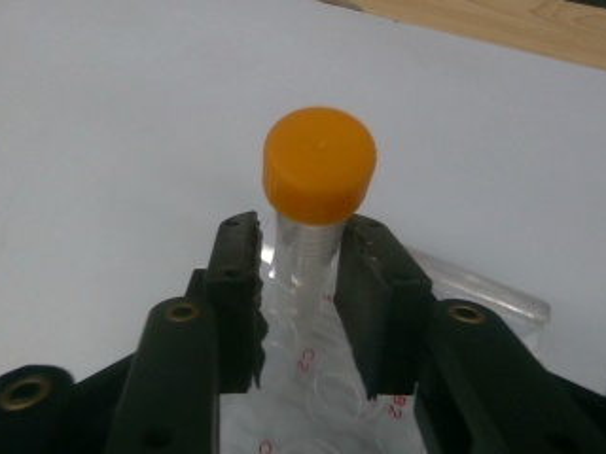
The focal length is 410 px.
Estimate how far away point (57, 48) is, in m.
0.277
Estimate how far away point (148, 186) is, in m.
0.219
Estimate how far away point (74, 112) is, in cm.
24.8
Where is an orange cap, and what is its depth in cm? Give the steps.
Location: (319, 142)
Opposite edges: (319, 108), (319, 224)
Size in the image = 224 − 108 = 116 px
Actual size ≈ 1.8 cm
Depth = focal length × actual size ÷ size in the image = 410 × 1.8 ÷ 116 = 6.4 cm
